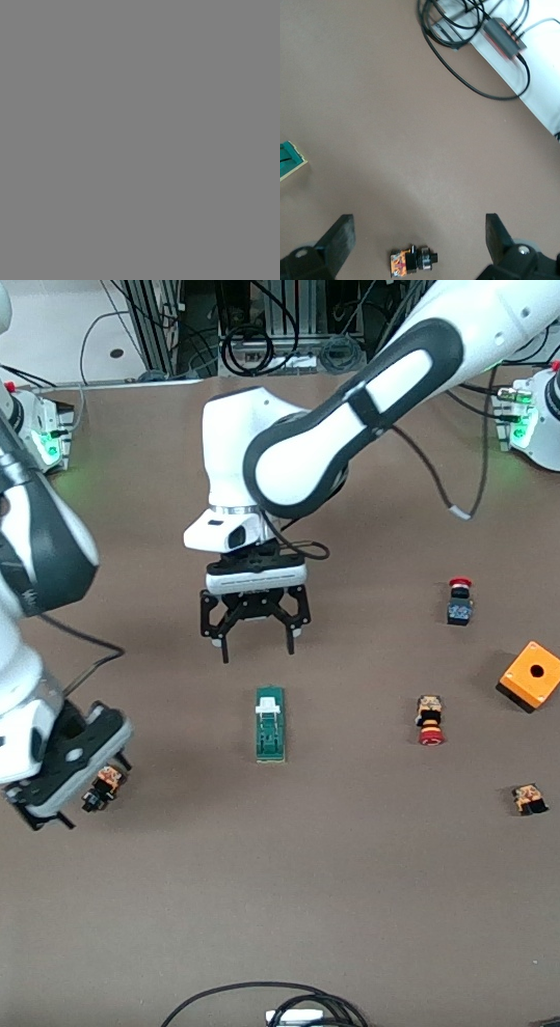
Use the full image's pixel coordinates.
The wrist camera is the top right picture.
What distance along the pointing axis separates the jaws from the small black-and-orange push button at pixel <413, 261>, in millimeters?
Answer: About 178 mm along the axis.
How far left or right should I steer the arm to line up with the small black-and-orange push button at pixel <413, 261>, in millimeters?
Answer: It's 20 mm to the left.
